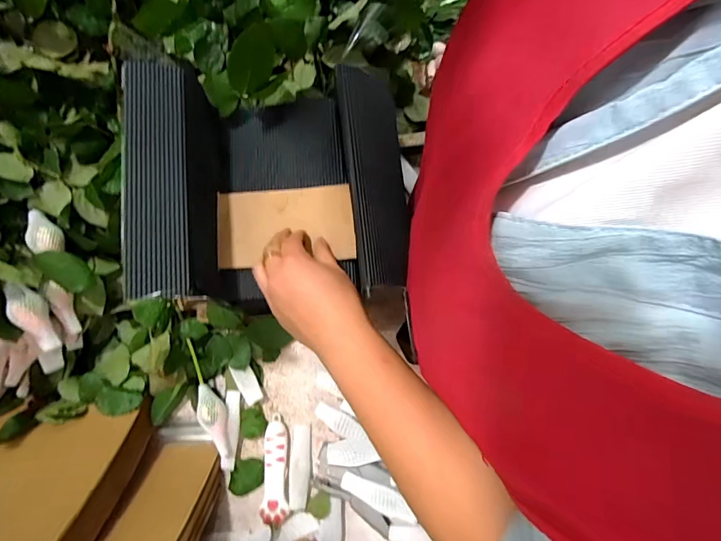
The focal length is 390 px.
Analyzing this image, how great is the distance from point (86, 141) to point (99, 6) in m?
0.148

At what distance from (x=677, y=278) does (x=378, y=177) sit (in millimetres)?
305

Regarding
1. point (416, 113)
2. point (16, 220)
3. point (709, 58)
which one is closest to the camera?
point (709, 58)

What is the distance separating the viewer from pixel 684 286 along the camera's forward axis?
4.97 inches

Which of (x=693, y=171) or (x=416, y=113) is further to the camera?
(x=416, y=113)

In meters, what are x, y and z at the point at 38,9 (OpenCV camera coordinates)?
(-0.366, -0.297, 0.449)

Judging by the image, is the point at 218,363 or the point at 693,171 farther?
the point at 218,363

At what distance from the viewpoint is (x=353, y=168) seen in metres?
0.401

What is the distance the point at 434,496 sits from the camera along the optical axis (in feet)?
0.893

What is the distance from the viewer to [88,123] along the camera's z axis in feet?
1.554

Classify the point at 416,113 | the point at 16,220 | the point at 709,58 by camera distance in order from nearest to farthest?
1. the point at 709,58
2. the point at 16,220
3. the point at 416,113

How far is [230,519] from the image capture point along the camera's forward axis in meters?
0.475

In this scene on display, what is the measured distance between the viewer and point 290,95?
43.3 cm

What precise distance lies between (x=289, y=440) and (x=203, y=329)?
6.62 inches

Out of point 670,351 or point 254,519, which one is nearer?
point 670,351

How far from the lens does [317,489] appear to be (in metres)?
0.453

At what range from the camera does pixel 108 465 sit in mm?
402

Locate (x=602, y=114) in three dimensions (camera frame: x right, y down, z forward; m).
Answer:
(0.086, -0.055, 0.140)

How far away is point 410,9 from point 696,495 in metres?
0.599

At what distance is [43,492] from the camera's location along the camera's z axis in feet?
1.240

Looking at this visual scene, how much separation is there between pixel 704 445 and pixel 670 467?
0.013 metres

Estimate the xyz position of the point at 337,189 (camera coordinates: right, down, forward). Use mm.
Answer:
(-24, -84, 408)

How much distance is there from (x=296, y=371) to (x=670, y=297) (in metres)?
0.434
